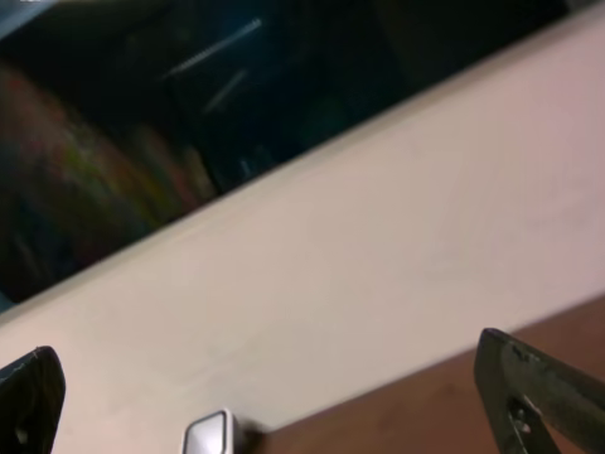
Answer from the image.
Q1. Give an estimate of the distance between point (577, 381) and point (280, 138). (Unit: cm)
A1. About 65.0 centimetres

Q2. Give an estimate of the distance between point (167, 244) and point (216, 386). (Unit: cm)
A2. About 25.2 centimetres

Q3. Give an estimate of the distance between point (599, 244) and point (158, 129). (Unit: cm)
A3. About 70.7 centimetres

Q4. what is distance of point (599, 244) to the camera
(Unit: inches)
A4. About 25.0 inches

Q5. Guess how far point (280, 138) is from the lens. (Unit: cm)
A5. About 69.3 centimetres

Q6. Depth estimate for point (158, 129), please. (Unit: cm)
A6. About 69.0 centimetres

